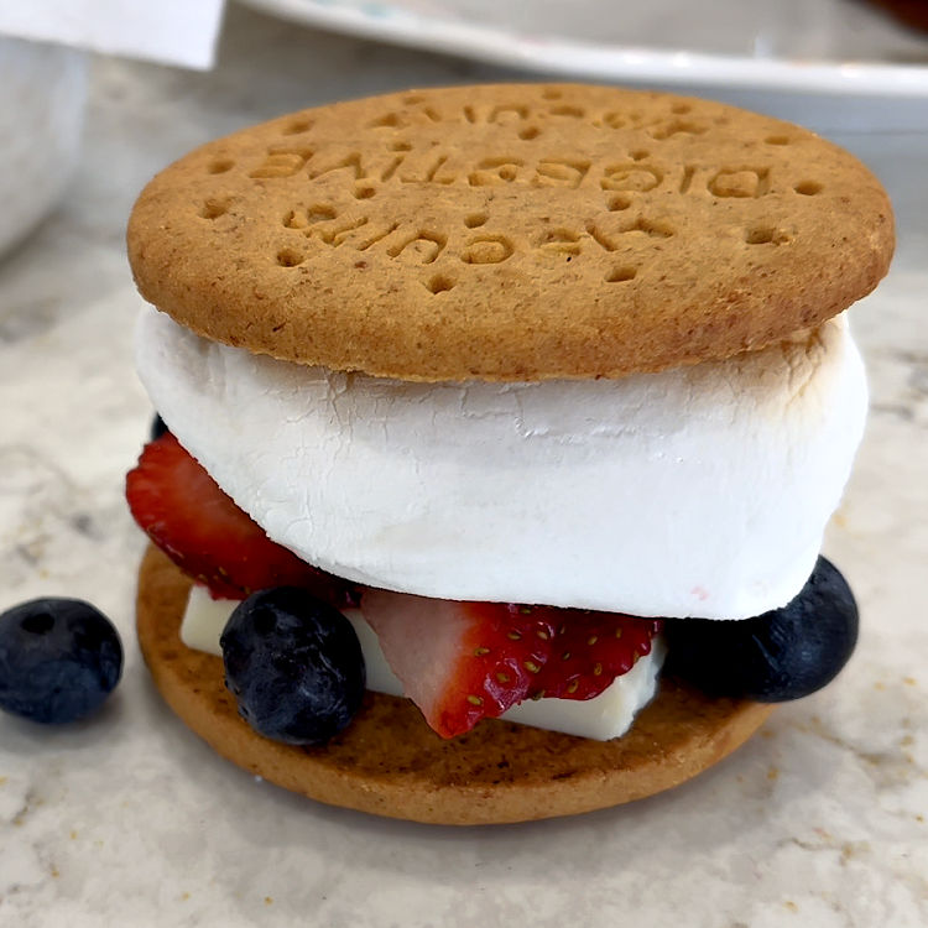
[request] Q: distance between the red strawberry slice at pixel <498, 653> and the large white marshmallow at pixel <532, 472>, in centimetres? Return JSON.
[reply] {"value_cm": 1.8}
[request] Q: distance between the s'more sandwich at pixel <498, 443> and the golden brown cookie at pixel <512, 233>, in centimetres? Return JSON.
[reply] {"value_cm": 1.9}
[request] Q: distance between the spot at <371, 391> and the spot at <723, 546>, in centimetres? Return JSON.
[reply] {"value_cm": 3.5}
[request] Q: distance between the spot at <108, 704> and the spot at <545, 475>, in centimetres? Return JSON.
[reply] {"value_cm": 5.6}
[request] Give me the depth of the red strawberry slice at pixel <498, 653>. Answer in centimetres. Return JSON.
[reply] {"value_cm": 17.8}
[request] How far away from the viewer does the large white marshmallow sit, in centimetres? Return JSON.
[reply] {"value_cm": 17.3}
